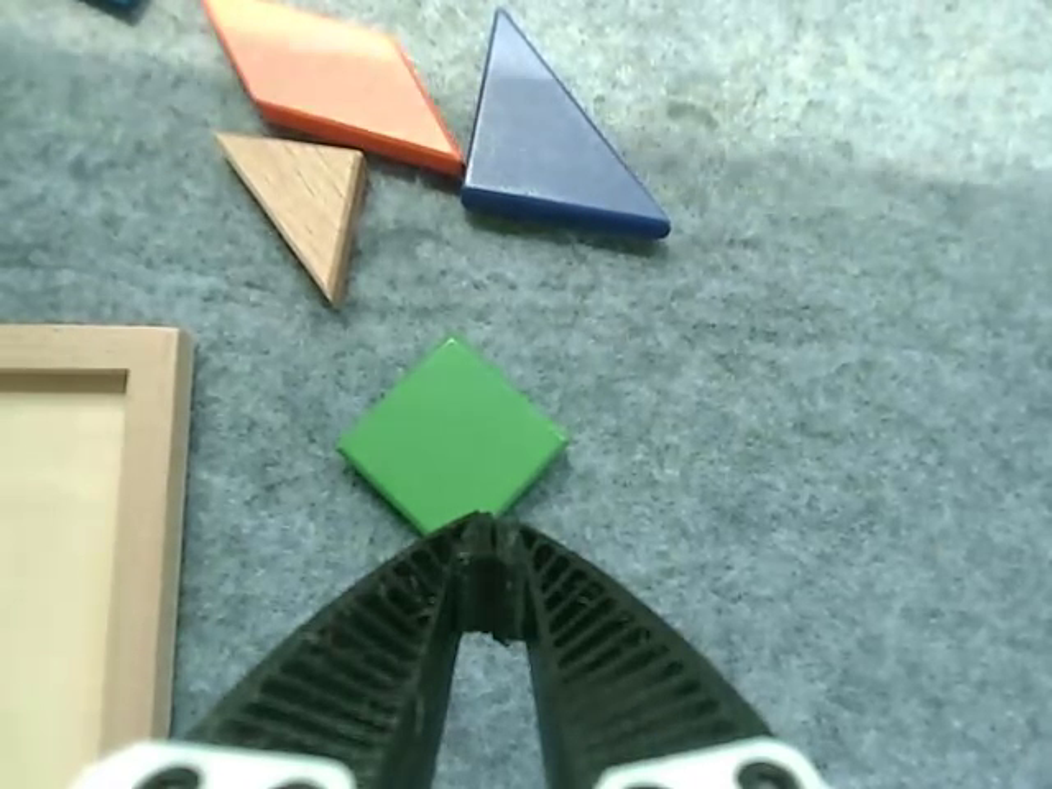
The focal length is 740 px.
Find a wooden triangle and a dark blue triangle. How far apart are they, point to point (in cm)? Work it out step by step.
Wooden triangle: at (308, 184), depth ≈ 16.5 cm
Dark blue triangle: at (543, 163), depth ≈ 16.8 cm
Difference across the image ≈ 5.3 cm
Depth difference = 16.8 - 16.5 = 0.3 cm
Distance = sqrt(difference across the image^2 + depth difference^2) = sqrt(5.3^2 + 0.3^2) = 5.3 cm
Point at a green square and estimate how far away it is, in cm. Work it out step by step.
Location: (454, 444)
Edges: (393, 505), (509, 384)
Span in pixels = sqrt((509 - 393)^2 + (505 - 384)^2) = 168 px
Physical span ≈ 3.5 cm
Depth = focal length * physical span / span in pixels = 740 * 3.5 / 168 = 15.4 cm
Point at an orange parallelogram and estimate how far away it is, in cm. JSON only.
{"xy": [334, 81], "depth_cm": 17.0}
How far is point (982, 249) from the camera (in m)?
0.18
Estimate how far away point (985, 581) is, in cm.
16.8
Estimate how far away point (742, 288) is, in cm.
17.6
